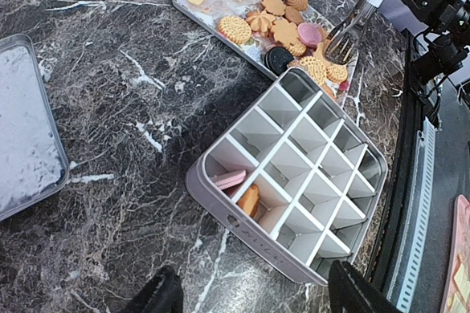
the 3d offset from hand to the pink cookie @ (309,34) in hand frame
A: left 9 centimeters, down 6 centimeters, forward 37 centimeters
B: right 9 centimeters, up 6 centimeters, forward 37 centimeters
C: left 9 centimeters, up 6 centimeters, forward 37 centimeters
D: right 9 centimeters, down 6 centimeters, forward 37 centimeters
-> B
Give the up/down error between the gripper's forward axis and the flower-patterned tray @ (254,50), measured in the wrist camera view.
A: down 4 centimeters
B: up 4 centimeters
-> B
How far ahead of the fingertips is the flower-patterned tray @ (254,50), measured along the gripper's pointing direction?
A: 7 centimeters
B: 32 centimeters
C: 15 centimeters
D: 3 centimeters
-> B
